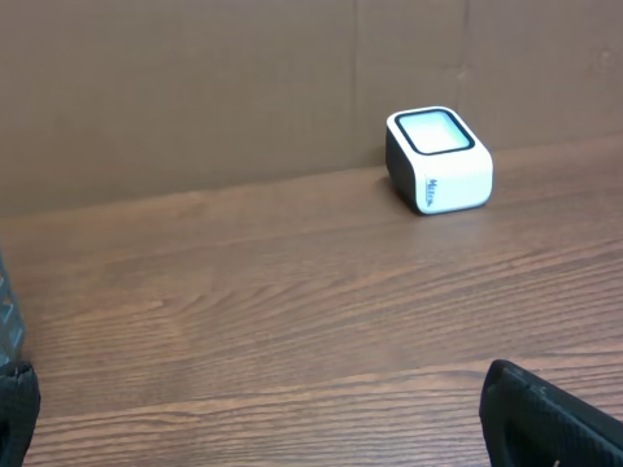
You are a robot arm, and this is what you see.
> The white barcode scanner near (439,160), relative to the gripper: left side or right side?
Right
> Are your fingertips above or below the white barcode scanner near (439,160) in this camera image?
Below
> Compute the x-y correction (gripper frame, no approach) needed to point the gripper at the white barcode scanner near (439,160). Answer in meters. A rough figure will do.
Right: 0.21 m, down: 0.06 m
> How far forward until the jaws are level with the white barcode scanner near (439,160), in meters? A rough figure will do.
Approximately 0.38 m
